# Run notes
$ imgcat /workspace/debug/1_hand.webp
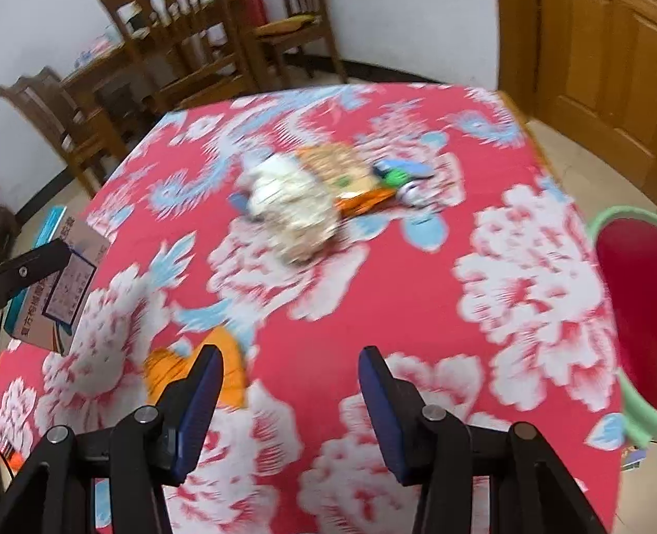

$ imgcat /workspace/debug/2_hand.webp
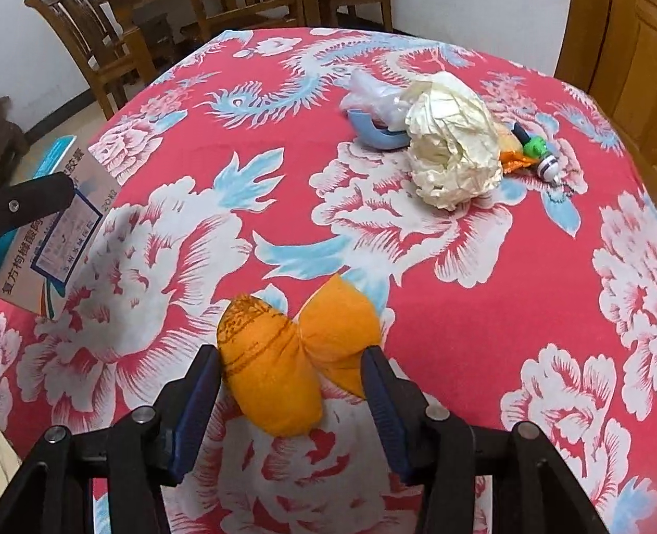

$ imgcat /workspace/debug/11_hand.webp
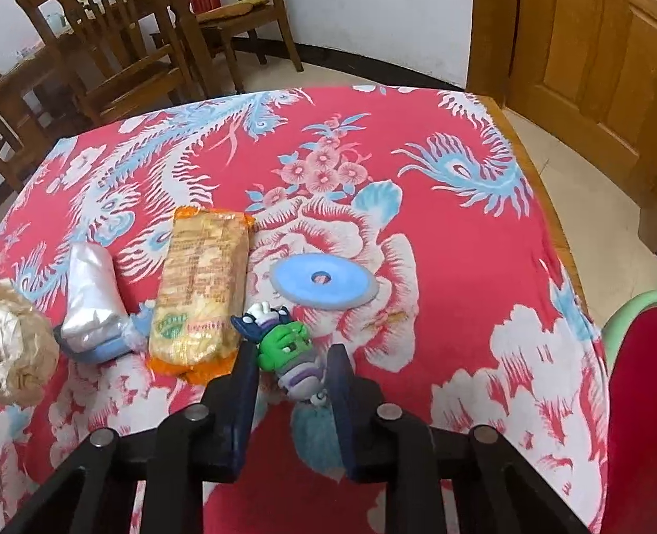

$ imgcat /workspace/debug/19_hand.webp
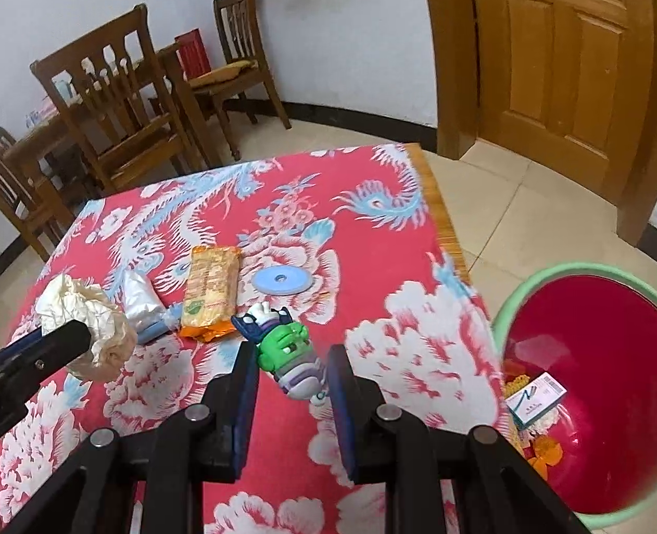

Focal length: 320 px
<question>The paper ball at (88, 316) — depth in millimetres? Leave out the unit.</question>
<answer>138</answer>
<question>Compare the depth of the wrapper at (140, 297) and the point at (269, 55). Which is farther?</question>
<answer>point at (269, 55)</answer>
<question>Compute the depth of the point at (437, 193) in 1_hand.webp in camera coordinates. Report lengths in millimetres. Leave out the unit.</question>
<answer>246</answer>
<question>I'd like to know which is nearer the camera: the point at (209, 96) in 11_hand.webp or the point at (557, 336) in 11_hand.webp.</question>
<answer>point at (557, 336) in 11_hand.webp</answer>
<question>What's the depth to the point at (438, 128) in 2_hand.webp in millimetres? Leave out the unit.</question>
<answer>131</answer>
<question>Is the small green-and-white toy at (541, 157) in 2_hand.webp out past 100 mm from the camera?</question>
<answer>yes</answer>
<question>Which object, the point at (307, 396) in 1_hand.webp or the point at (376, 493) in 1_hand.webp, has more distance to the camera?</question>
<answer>point at (307, 396) in 1_hand.webp</answer>
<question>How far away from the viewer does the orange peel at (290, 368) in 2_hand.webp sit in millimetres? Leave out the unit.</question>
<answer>108</answer>
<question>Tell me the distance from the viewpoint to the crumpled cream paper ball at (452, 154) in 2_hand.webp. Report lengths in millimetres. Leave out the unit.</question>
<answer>137</answer>
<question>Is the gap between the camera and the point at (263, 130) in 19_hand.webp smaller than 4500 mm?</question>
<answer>yes</answer>
